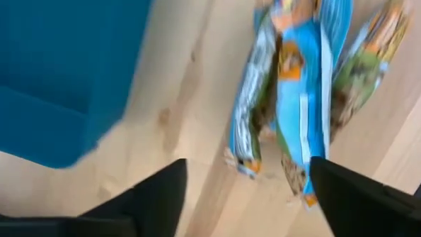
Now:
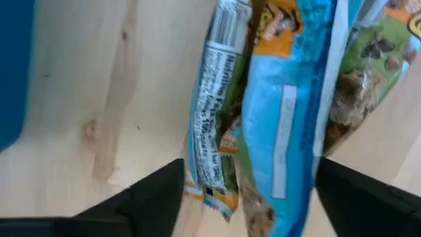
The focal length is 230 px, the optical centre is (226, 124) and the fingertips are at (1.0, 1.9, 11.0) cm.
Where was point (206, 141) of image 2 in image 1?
[243, 126]
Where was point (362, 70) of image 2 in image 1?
[350, 85]
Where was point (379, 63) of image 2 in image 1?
[360, 80]
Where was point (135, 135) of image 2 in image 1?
[193, 120]
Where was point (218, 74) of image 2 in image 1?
[253, 83]
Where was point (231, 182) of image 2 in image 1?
[257, 153]
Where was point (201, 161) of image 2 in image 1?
[238, 140]
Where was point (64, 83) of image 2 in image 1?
[151, 84]
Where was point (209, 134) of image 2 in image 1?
[244, 121]
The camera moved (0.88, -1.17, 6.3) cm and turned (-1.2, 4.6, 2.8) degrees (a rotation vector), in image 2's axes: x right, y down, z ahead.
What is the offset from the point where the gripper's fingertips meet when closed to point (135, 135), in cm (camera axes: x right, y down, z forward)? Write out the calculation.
In image 1: (193, 120)
Lens distortion: small
With the camera's turn undone = (193, 120) rotated by (1.2, -4.6, -2.8) degrees = (174, 117)
Shift in x = 174 - 135 = 39 px
Pixels from centre = 174 - 226 = -52 px
Depth = (focal length * move right - pixels from centre * move ahead) / shift = (230 * 0.88 - (-52) * 6.3) / 39 = (202.4 - (-327.6)) / 39 = 530 / 39 = 13.6 cm
Right of the camera = (x - centre x) * depth / focal length = (135 - 226) * 13.6 / 230 = -5.4 cm
Down from the camera = (y - centre y) * depth / focal length = (135 - 124) * 13.6 / 230 = 0.7 cm
Offset = (right, down, depth) - fingertips = (-5.4, 0.7, 13.6) - (1.0, 1.9, 11.0) = (-6.4, -1.2, 2.6) cm
Is that point where the fingertips would close? no
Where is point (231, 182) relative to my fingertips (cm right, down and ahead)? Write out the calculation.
In image 1: (257, 153)
Lens distortion: small
With the camera's turn undone = (257, 153) rotated by (1.2, -4.6, -2.8) degrees = (240, 147)
Shift in y = 147 - 182 = -35 px
Pixels from centre = 147 - 124 = 23 px
Depth = (focal length * move down - pixels from centre * move ahead) / shift = (230 * (-1.17) - 23 * 6.3) / (-35) = (-269.1 - 144.9) / (-35) = -414 / (-35) = 11.8 cm
Right of the camera = (x - centre x) * depth / focal length = (231 - 226) * 11.8 / 230 = 0.3 cm
Down from the camera = (y - centre y) * depth / focal length = (182 - 124) * 11.8 / 230 = 3.0 cm
Offset = (right, down, depth) - fingertips = (0.3, 3.0, 11.8) - (1.0, 1.9, 11.0) = (-0.7, 1.1, 0.8) cm
Is that point where the fingertips would close? maybe
